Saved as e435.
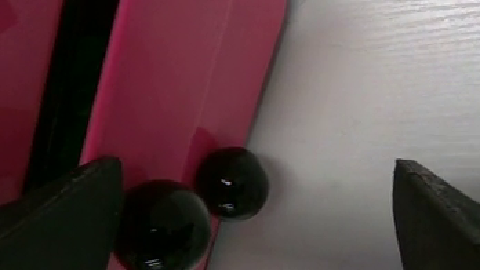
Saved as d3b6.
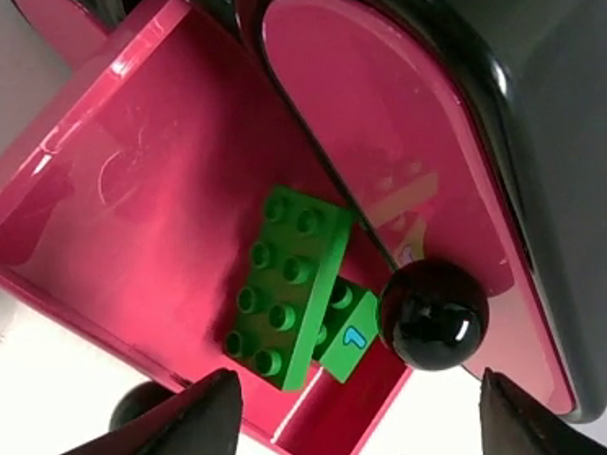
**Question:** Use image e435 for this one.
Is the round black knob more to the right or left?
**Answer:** left

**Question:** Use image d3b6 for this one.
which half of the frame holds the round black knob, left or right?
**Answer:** right

